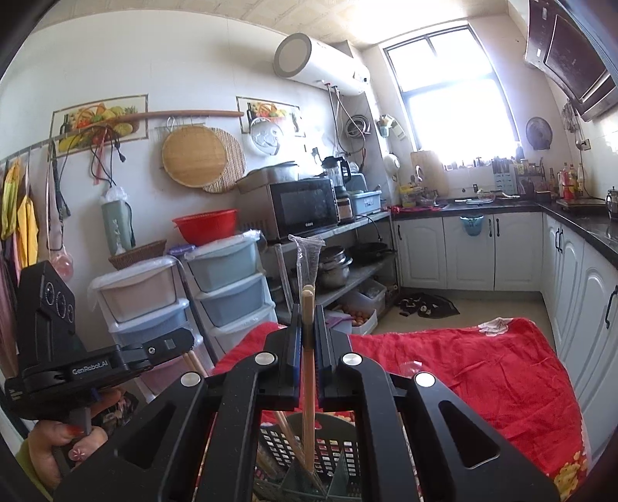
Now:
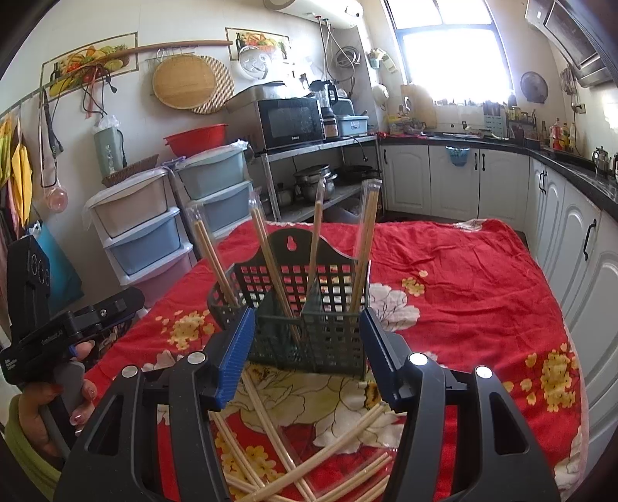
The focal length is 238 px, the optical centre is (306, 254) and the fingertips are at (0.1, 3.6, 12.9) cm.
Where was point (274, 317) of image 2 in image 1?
[298, 492]
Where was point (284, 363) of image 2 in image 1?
out of view
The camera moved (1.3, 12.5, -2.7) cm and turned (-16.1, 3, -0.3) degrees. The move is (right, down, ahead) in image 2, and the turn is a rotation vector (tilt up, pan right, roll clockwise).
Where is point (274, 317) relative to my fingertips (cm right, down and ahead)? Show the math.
Same point in image 1: (298, 492)
Lens distortion: too large to triangulate
Estimated depth ≈ 23.0 cm
Right of the camera ≈ -3.2 cm
Down from the camera ≈ 6.3 cm
From the fingertips = (right, down, depth) − fingertips = (-3.2, 6.3, 23.0) − (0.1, 3.6, 12.9) = (-3.3, 2.7, 10.1) cm
Is that point where the fingertips would close? no
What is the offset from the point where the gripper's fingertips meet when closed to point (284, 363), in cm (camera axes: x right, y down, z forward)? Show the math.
Same point in image 1: out of view, so can't triangulate
Estimated depth ≈ 26.8 cm
Right of the camera ≈ -2.7 cm
Down from the camera ≈ 13.4 cm
From the fingertips = (right, down, depth) − fingertips = (-2.7, 13.4, 26.8) − (0.1, 3.6, 12.9) = (-2.8, 9.8, 13.9) cm
Is that point where the fingertips would close? no
